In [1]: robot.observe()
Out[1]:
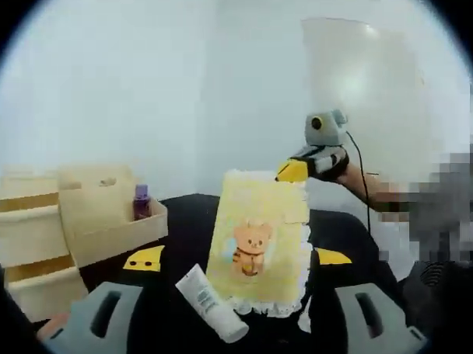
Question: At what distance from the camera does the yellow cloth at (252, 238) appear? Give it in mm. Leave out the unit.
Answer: 186

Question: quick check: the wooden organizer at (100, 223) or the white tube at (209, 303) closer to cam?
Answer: white tube

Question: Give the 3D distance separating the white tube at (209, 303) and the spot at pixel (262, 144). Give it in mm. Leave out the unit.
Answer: 548

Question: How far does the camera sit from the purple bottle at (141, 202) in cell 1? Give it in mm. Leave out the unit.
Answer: 285

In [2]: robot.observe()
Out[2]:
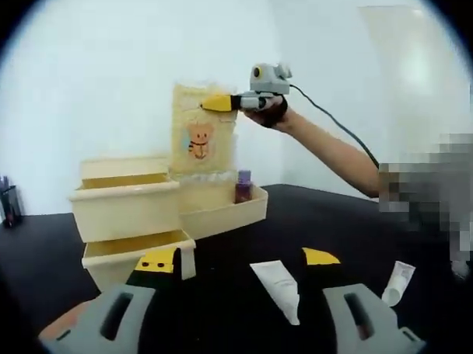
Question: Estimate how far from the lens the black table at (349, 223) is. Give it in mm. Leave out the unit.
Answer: 314

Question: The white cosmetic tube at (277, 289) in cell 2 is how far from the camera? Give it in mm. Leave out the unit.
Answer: 139

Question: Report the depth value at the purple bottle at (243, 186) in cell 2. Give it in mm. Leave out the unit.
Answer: 351

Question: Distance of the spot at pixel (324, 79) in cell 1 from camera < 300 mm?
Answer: no

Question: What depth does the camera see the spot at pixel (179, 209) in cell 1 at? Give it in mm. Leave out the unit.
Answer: 507

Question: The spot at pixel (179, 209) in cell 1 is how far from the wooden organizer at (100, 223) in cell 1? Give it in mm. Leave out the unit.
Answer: 288

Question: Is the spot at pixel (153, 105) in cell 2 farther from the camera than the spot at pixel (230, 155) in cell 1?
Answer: no

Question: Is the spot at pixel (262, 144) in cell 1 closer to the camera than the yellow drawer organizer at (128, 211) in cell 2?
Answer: no

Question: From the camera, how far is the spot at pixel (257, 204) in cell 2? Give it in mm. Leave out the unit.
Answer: 342

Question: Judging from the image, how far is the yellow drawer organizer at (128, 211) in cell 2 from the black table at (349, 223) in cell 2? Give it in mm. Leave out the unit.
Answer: 424

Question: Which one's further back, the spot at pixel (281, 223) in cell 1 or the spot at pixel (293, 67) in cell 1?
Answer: spot at pixel (293, 67) in cell 1

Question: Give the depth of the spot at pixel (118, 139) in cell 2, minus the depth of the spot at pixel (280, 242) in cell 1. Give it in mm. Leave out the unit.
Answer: 163

